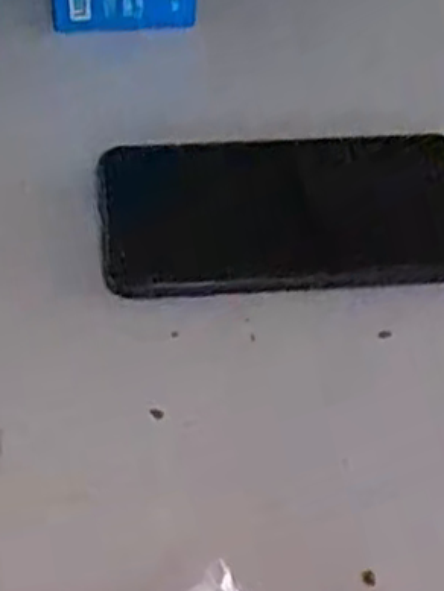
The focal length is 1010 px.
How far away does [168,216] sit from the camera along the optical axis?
1.520ft

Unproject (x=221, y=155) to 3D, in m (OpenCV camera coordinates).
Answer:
(-0.001, -0.061, 0.454)

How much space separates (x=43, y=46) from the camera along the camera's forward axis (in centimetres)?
55.8

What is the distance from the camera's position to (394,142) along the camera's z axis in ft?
1.516

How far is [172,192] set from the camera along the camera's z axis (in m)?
0.458

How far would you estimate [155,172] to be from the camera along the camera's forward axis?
17.95 inches

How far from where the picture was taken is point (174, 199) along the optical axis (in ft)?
1.511

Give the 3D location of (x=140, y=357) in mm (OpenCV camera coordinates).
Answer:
(-33, 26, 412)

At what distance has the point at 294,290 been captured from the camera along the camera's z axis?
411mm

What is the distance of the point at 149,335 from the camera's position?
16.16 inches

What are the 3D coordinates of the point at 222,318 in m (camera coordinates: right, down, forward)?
(0.000, 0.009, 0.409)

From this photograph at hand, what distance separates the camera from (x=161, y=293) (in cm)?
40.9
